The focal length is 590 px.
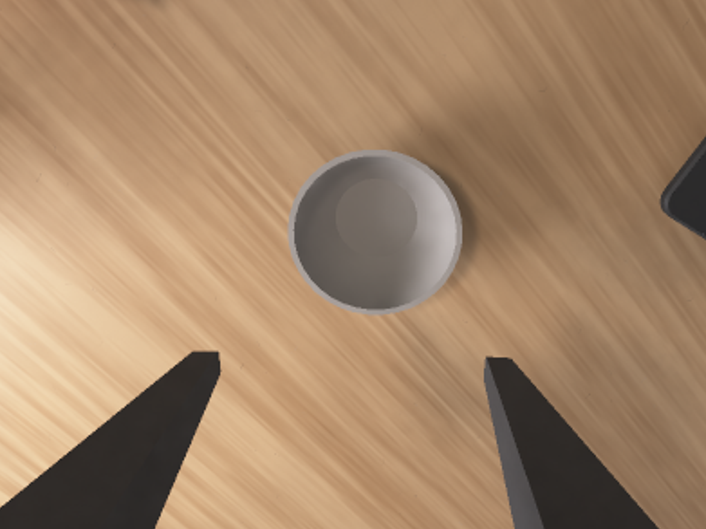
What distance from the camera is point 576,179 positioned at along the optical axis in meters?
0.31

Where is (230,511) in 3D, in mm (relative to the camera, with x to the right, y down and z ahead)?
(-83, 169, 410)

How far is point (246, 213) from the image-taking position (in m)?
0.33

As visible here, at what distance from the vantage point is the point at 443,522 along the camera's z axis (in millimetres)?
404

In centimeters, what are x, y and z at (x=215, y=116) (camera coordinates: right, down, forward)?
(-7.0, -7.6, 31.1)

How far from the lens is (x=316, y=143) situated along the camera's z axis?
1.027ft

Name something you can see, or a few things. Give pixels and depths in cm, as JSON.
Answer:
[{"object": "bowl", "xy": [374, 232], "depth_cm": 32.5}]

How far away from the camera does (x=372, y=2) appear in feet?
0.94

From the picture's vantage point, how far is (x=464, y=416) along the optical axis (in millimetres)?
371

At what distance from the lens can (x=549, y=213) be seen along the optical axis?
0.32 metres

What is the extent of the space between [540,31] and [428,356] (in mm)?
189

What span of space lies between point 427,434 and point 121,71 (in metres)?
0.27

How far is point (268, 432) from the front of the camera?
38.3 cm

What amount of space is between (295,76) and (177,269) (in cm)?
12.7
